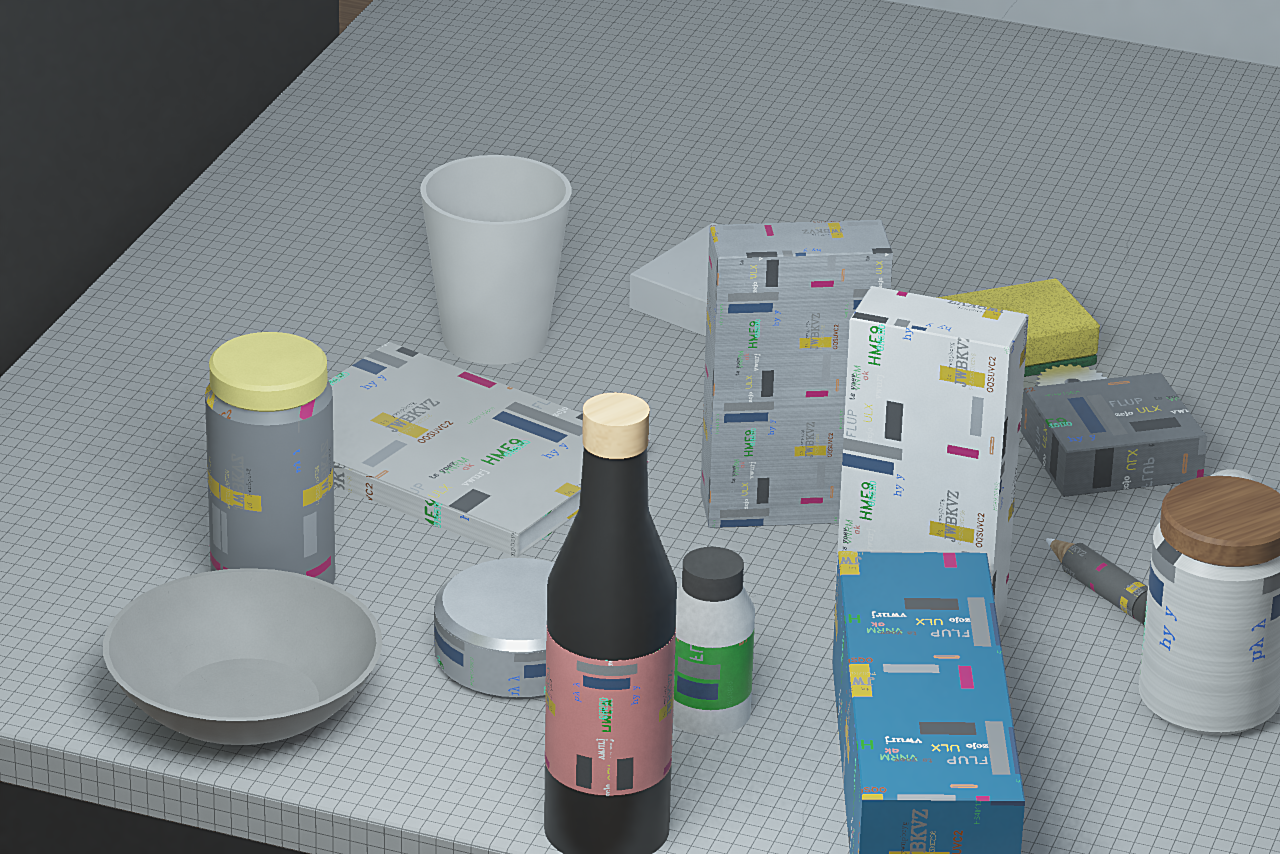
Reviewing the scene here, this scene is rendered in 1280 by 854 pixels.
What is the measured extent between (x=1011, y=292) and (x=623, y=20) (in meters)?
0.468

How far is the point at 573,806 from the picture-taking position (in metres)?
2.079

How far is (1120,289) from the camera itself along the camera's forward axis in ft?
8.508

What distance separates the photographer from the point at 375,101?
2.785 metres

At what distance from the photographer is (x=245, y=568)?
225.3 cm

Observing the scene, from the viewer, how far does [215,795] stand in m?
2.144

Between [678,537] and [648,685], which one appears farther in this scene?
[678,537]

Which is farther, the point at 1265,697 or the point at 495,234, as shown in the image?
the point at 495,234

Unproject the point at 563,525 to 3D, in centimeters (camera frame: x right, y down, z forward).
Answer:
(-4.1, 5.2, 235.3)

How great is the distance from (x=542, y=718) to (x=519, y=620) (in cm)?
5.1

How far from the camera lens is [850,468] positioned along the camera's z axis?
87.85 inches

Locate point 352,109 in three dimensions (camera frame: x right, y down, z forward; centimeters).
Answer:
(-18.0, -19.9, 277.5)

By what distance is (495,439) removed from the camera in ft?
7.872

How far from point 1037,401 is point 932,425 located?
228 millimetres

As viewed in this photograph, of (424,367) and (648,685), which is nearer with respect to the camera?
(648,685)

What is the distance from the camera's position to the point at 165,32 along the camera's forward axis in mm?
2825

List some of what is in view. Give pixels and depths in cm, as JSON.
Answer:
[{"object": "box", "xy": [924, 706], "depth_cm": 209.1}, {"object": "bowl", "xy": [242, 653], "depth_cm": 222.9}]

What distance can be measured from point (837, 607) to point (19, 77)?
2.290 feet
